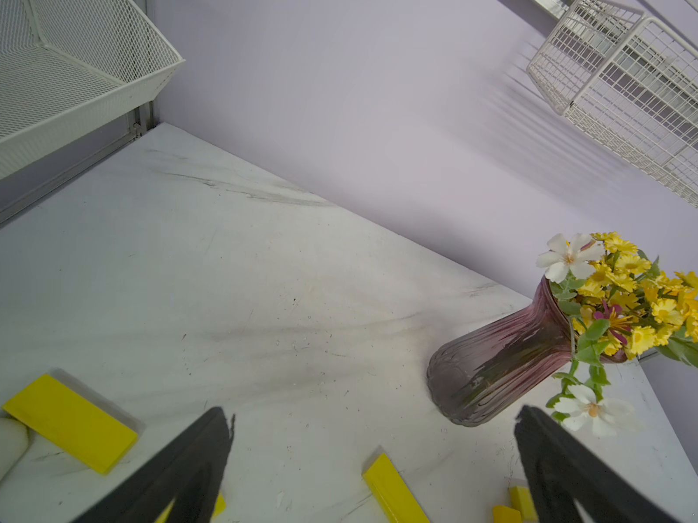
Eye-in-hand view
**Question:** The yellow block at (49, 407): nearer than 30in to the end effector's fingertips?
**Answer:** Yes

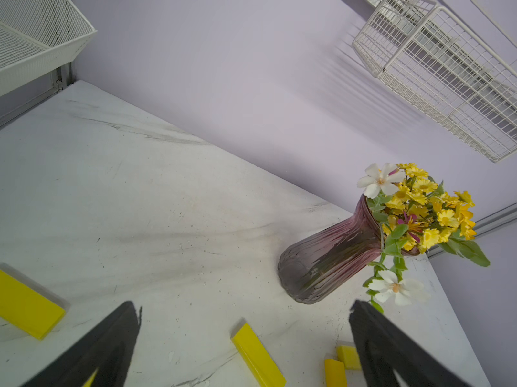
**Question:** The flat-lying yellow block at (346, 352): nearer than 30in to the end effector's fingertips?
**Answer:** Yes

